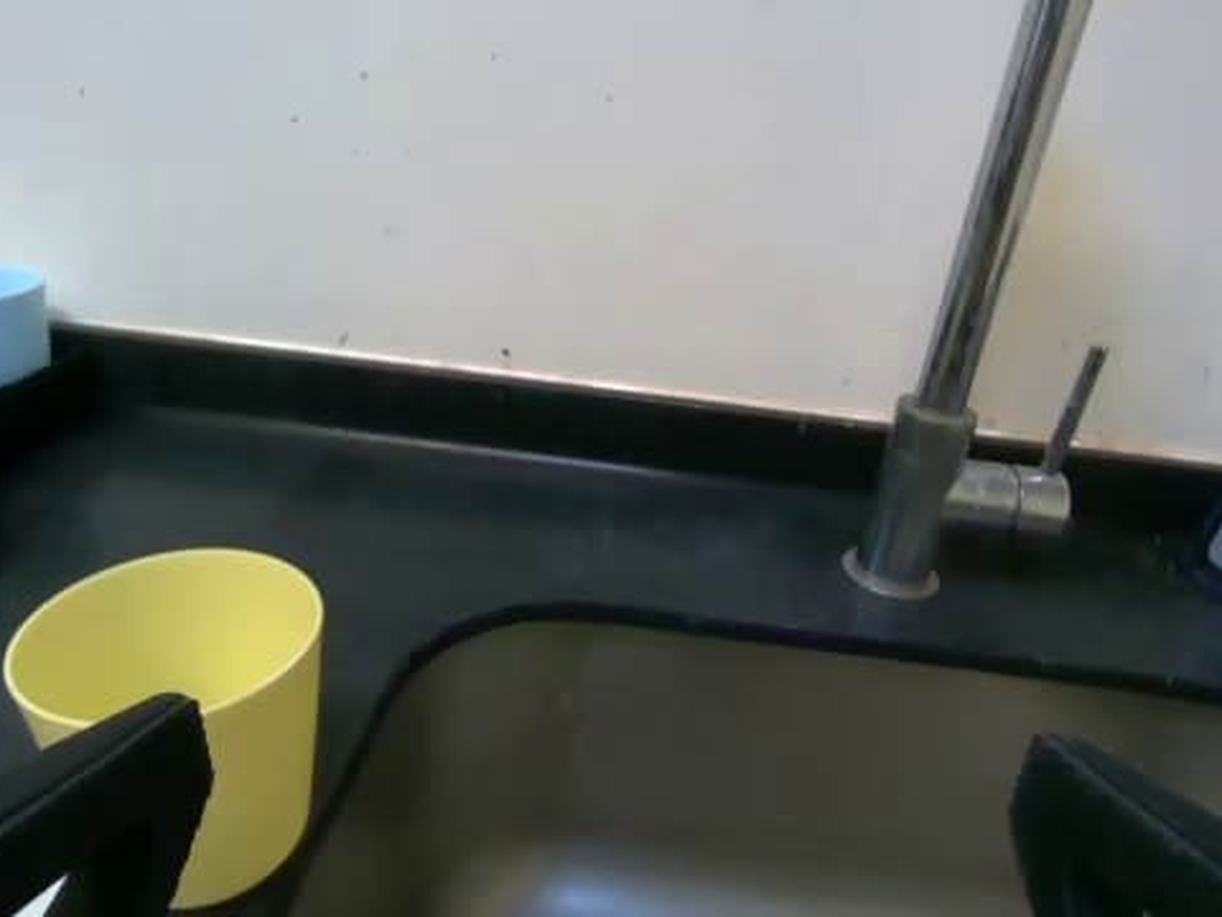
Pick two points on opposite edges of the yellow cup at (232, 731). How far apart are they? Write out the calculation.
Physical span ≈ 9.7 cm
Opposite edges: (99, 574), (304, 817)
Span in the image = sqrt((304 - 99)^2 + (817 - 574)^2) = 318 px
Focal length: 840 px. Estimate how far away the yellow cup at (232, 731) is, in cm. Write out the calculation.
Depth = focal length * physical span / span in the image = 840 * 9.7 / 318 = 25.6 cm
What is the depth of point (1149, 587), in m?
0.47
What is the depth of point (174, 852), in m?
0.09
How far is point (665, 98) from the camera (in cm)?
46.9
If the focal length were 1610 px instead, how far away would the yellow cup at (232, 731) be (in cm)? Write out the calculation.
Depth = focal length * physical span / span in the image = 1610 * 9.7 / 318 = 49.1 cm
